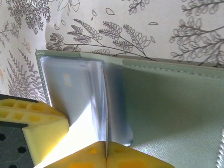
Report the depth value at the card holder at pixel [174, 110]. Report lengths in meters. 0.096 meters
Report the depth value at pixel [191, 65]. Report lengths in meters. 0.085 meters
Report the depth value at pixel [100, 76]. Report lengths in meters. 0.120 meters
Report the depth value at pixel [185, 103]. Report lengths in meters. 0.091 meters
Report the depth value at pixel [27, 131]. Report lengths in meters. 0.121 meters
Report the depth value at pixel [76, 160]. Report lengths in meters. 0.070 meters
